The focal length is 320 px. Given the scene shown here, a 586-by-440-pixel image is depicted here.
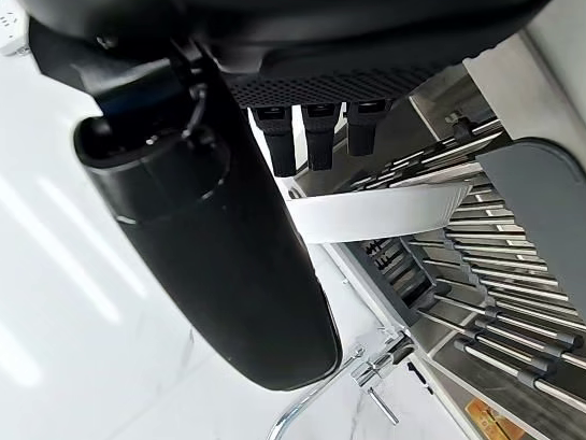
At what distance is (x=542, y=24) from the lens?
0.08 meters

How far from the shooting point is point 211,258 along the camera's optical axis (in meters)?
0.06

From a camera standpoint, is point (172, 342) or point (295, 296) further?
point (172, 342)

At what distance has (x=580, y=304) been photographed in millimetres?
131

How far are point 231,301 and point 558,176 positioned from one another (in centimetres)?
11.1

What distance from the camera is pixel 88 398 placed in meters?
0.50

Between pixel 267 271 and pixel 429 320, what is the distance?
430mm

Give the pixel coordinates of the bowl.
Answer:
(376, 216)

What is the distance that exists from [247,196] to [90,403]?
0.61m

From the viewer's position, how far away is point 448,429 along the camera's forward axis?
59.6cm

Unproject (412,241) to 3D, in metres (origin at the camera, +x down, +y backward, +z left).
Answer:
(0.026, -0.410, -0.149)

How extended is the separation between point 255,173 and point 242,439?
23.87 inches

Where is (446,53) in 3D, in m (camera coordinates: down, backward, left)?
(-0.029, -0.056, -0.026)

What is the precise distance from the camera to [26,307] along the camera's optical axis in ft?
1.61

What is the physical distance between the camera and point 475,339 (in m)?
0.33

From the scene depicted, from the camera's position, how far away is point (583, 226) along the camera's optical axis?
4.35 inches

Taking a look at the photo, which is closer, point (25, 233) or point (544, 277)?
point (544, 277)

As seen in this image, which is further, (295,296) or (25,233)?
(25,233)
